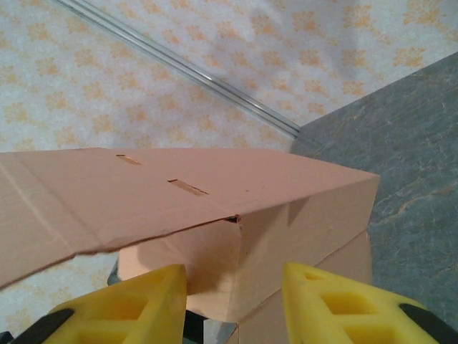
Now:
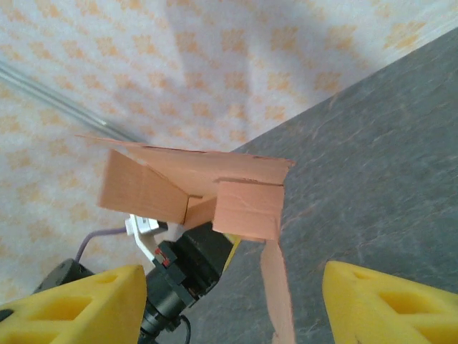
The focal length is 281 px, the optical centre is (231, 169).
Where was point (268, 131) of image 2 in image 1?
[395, 82]
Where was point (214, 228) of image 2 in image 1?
moved
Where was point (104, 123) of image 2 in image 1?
[208, 78]
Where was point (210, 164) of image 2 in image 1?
moved
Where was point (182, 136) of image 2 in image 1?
[287, 89]
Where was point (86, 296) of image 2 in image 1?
on the gripper
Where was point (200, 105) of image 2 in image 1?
[309, 52]
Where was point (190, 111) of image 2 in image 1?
[297, 60]
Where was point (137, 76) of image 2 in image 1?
[240, 22]
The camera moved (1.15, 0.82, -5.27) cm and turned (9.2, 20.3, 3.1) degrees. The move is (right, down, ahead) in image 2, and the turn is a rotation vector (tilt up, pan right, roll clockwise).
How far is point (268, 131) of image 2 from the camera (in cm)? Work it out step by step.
Same point in image 1: (395, 82)
Lens distortion: small
Without the rotation = (395, 82) rotated by (-9.2, -20.3, -3.1) degrees = (274, 132)
Disparity in x = 274 − 268 = 6 px, too small to triangulate
Estimated depth ≈ 71.2 cm
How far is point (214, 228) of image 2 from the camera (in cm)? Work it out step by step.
Same point in image 1: it moved, so can't triangulate
Estimated depth ≈ 18.6 cm
